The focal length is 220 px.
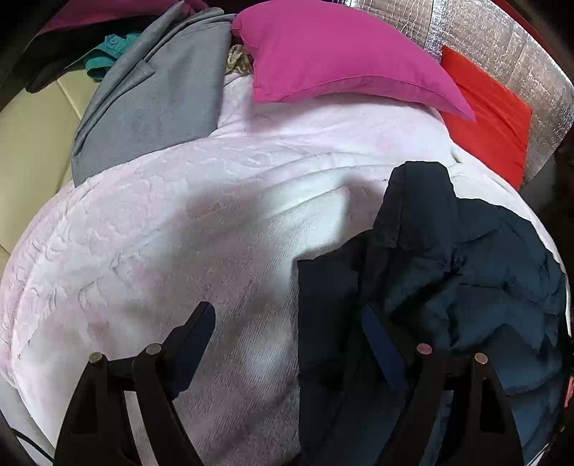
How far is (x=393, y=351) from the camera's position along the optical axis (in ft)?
0.24

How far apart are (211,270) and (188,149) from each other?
0.20 metres

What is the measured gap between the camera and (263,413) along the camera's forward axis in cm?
11.9

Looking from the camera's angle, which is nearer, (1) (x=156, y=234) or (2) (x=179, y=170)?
(1) (x=156, y=234)

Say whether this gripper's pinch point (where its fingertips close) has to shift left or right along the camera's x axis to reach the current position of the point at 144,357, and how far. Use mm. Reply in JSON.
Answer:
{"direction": "left", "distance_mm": 52}

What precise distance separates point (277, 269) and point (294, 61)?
0.22 m

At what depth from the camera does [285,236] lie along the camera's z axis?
191 mm

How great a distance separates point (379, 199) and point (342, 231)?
7.4 cm

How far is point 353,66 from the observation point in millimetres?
185

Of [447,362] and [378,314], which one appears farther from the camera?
[378,314]

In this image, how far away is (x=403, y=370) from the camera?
0.06 metres

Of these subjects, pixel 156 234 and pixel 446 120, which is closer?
pixel 156 234

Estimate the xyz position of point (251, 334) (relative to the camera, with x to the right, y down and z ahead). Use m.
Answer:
(-0.025, 0.063, 0.147)

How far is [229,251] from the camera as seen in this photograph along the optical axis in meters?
0.18

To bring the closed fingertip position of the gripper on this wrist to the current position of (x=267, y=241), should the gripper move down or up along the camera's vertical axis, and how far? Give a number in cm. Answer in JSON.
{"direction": "up", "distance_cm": 3.9}

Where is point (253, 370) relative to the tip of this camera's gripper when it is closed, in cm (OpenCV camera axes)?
(-2.3, 5.2, 0.4)

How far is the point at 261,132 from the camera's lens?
0.30 m

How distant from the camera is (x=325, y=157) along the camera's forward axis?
0.26 m

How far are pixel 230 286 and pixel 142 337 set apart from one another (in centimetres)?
8.5

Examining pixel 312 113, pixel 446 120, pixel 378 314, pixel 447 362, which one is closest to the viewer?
pixel 447 362

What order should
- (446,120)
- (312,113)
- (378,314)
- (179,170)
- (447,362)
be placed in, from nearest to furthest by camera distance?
(447,362), (378,314), (179,170), (312,113), (446,120)

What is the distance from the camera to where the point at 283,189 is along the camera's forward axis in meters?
0.22

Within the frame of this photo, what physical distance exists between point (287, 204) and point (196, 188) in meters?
0.10

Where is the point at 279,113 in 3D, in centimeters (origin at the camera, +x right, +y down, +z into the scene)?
(-1.1, -20.7, 30.2)

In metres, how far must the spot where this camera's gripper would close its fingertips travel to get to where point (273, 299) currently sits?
0.03

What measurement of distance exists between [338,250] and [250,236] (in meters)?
0.07

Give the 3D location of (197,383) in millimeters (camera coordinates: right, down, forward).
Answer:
(-63, 97, 124)
